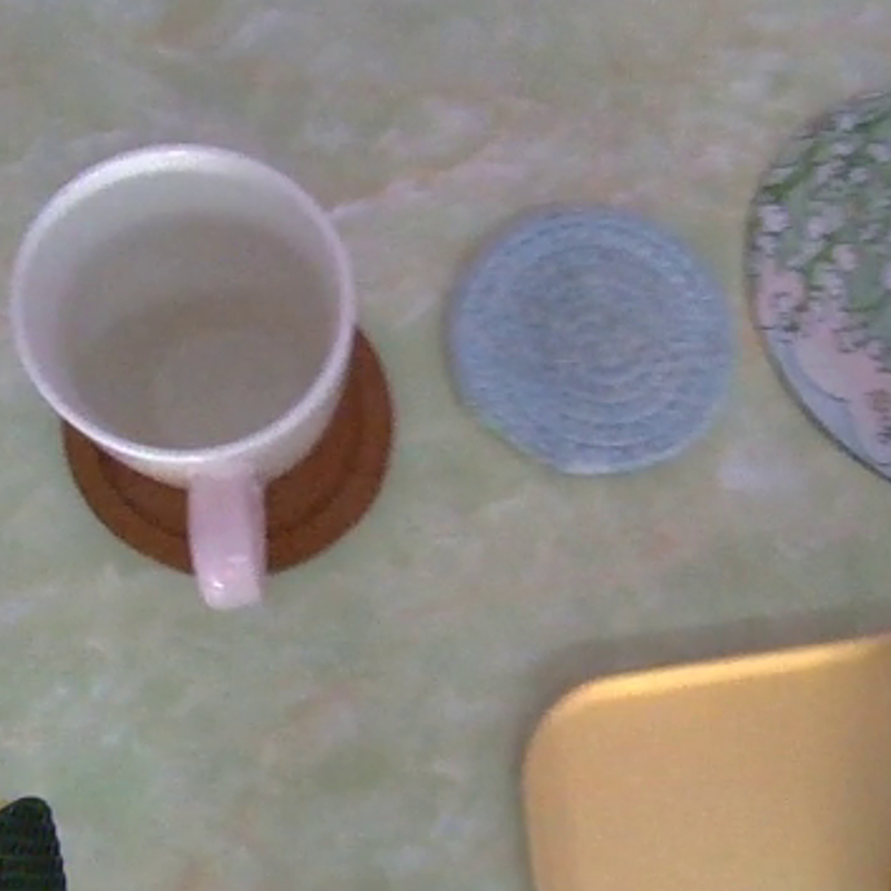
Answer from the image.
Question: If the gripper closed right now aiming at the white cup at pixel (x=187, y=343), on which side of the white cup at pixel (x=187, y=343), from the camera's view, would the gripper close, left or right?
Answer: right

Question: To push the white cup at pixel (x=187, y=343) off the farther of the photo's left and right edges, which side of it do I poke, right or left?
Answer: left

